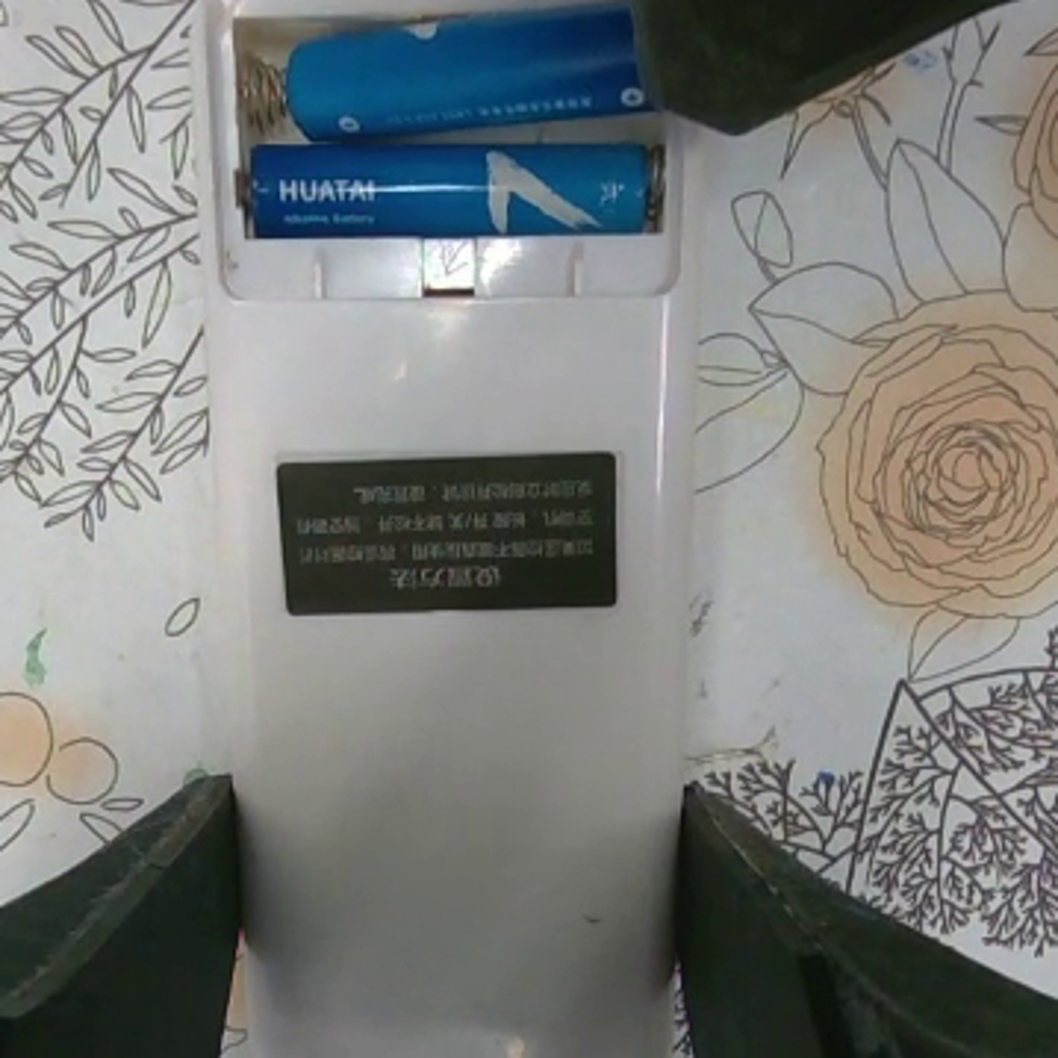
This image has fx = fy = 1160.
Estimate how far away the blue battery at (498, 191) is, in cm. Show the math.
True size: about 4.3 cm
Edges: (249, 191), (652, 191)
Apparent size = 652 - 249 = 403 px
Distance = focal length * true size / apparent size = 1160 * 4.3 / 403 = 12.4 cm
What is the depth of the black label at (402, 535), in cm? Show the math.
True size: about 3.6 cm
Edges: (285, 538), (615, 530)
Apparent size = sqrt((615 - 285)^2 + (538 - 530)^2) = 330 px
Distance = focal length * true size / apparent size = 1160 * 3.6 / 330 = 12.7 cm
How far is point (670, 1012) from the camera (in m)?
0.143
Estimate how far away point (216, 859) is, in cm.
12.9
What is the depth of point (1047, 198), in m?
0.139
